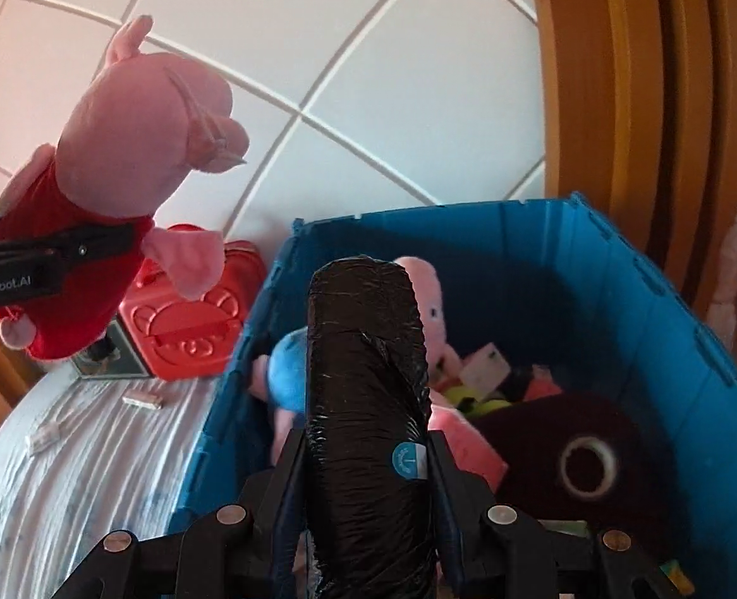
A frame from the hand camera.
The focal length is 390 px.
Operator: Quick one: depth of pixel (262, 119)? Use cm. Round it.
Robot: I'd estimate 64 cm.
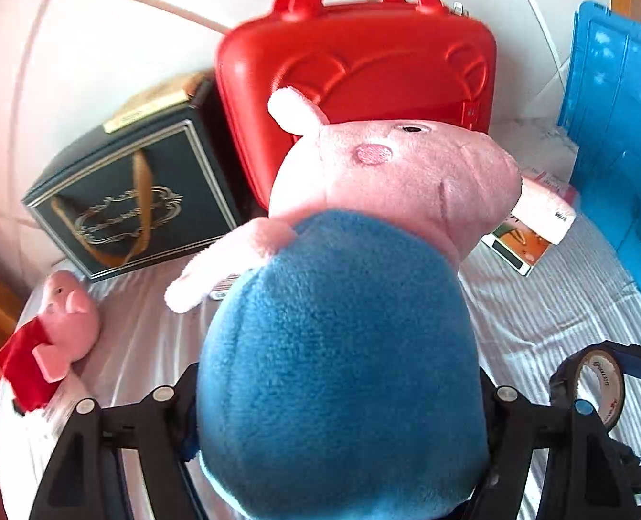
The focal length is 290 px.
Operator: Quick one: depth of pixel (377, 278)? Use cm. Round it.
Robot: I'd estimate 8 cm.
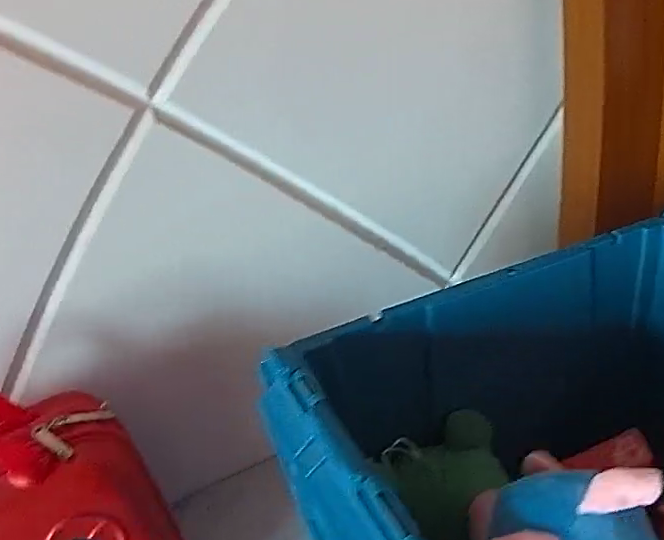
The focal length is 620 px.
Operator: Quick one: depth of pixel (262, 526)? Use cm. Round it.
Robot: I'd estimate 62 cm.
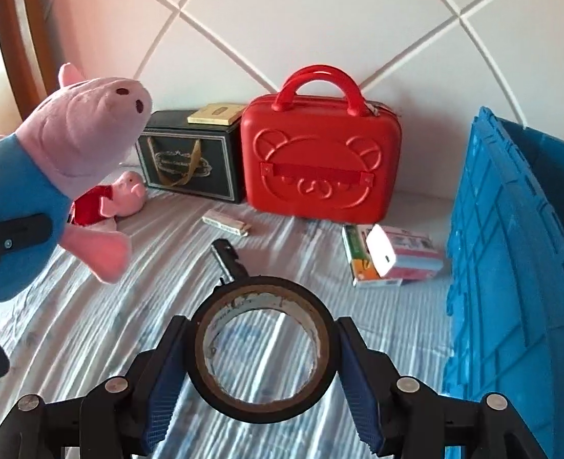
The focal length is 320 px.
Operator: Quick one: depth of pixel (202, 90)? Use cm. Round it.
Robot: I'd estimate 68 cm.
